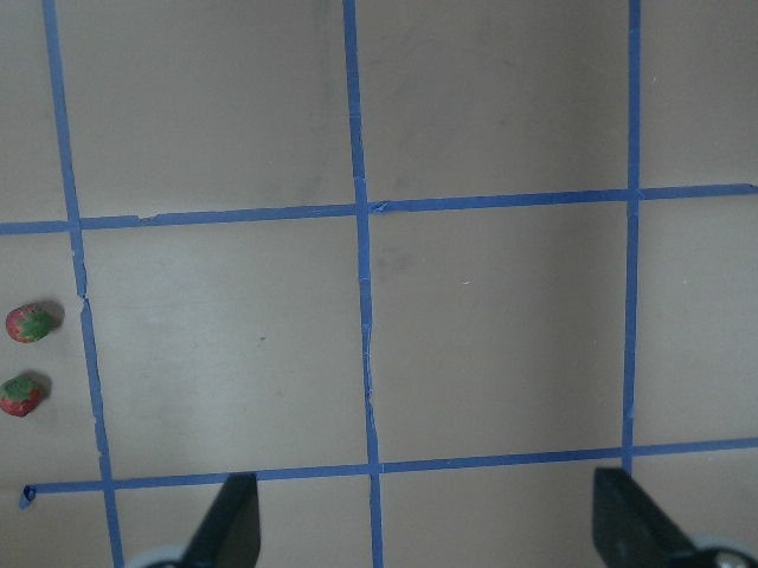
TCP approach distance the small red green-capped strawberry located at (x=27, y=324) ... 28.7 cm
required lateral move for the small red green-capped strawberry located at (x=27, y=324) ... left
